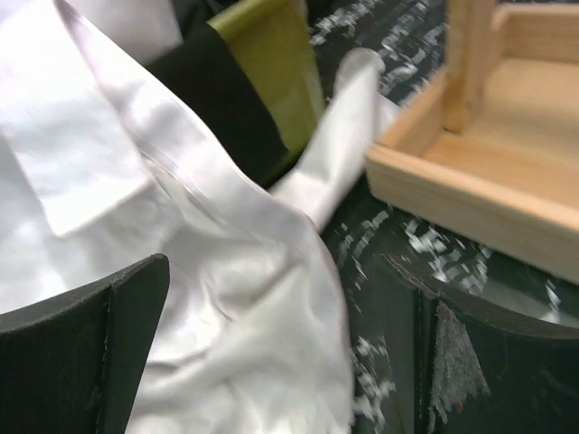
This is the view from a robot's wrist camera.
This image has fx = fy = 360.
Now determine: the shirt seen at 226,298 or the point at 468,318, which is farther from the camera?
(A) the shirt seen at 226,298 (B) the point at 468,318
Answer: A
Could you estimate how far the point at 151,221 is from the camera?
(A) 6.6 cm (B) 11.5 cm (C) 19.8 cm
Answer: C
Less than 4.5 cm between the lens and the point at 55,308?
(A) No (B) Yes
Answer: A
